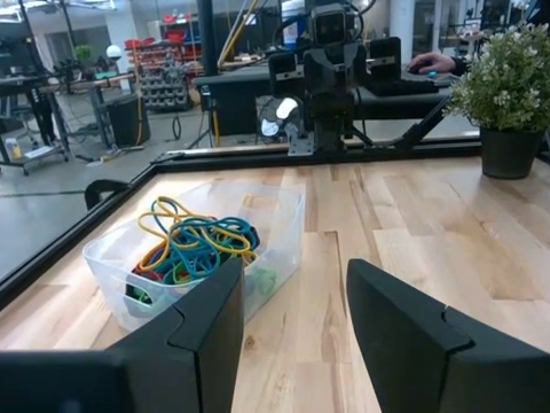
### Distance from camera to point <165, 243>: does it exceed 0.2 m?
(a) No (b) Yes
b

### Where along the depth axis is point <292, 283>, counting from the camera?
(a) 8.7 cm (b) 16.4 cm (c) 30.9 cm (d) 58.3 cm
c

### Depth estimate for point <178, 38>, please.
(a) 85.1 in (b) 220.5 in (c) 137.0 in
c

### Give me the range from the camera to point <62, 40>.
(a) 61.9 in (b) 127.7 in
b

